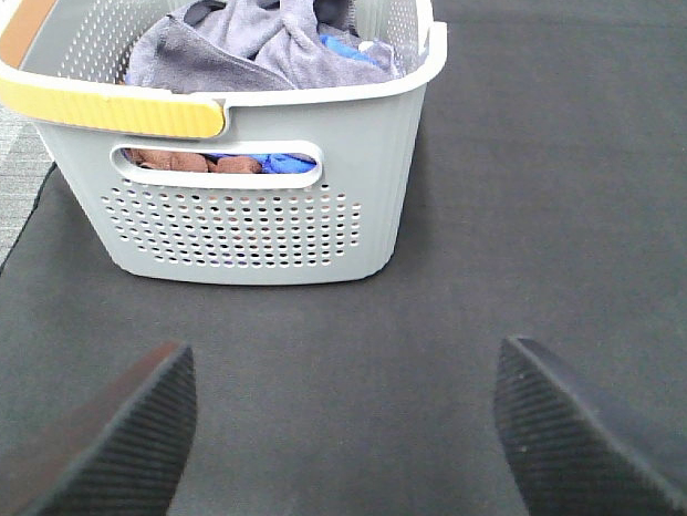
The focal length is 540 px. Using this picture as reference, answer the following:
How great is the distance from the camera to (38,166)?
0.511 meters

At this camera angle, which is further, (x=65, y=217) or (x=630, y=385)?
(x=65, y=217)

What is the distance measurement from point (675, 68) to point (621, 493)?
2.307 feet

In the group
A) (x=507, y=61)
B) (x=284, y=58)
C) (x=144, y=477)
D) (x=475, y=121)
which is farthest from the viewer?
(x=507, y=61)

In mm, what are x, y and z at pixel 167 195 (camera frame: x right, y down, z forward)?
(-109, -39, 338)

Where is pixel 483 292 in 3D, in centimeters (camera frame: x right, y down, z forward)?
(11.1, 2.7, 43.3)

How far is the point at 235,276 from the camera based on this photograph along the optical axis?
1.353ft

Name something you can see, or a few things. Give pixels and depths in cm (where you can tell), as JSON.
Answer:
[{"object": "yellow handle", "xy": [103, 104], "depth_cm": 27.4}, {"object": "brown cloth", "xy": [168, 163]}, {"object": "grey perforated basket", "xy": [248, 222], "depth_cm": 35.7}, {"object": "bright blue cloth", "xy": [344, 49], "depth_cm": 50.3}, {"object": "grey-lavender towel", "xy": [257, 43], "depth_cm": 48.9}]

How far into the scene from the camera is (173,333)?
0.405 meters

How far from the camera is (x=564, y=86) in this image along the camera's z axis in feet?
1.981

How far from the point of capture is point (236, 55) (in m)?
0.430

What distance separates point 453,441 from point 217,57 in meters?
0.332

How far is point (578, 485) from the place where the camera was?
0.087 metres

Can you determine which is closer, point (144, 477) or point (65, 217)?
point (144, 477)

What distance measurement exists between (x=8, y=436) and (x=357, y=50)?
429 millimetres

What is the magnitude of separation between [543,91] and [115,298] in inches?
19.02

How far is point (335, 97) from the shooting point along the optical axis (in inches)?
10.78

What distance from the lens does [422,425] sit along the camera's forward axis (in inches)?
14.45
